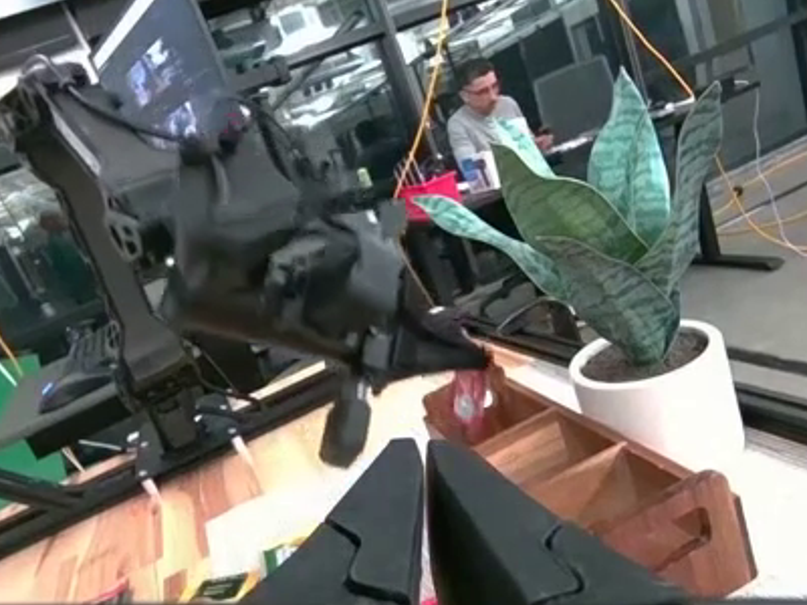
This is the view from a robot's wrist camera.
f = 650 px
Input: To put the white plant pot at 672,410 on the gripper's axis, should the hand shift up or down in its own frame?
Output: down
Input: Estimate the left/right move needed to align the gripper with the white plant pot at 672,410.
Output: 16.1 centimeters to the right
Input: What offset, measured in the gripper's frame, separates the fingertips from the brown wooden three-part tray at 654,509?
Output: 11.4 centimeters to the right, 10.9 centimeters down and 14.8 centimeters forward
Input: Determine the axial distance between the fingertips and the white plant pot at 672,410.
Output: about 23.9 centimeters
